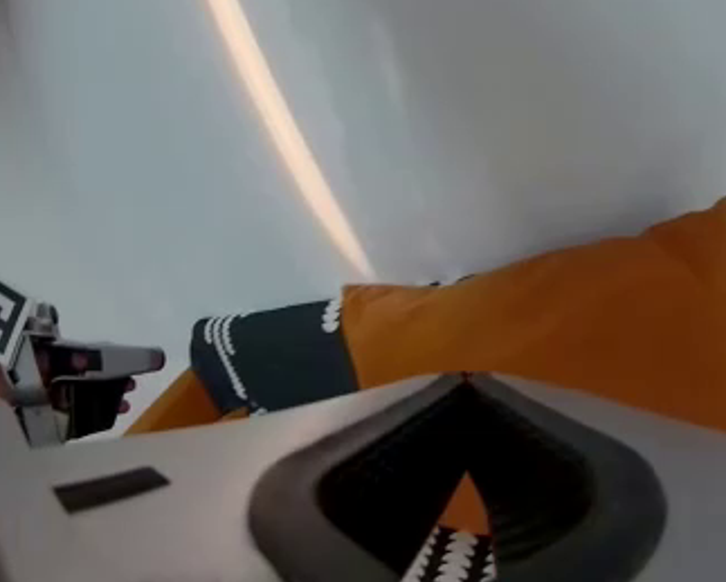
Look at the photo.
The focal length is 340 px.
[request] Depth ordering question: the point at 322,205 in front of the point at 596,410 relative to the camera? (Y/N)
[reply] N
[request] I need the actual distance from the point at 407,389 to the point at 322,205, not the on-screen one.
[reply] 51.4 cm
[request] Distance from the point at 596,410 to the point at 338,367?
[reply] 66.1 cm
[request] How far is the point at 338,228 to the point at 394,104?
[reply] 24.9 cm
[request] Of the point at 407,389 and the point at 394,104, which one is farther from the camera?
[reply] the point at 394,104
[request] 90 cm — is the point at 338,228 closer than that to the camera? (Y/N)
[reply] Y
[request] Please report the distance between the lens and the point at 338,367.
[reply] 71.8 cm
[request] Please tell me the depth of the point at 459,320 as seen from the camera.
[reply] 35.7 cm
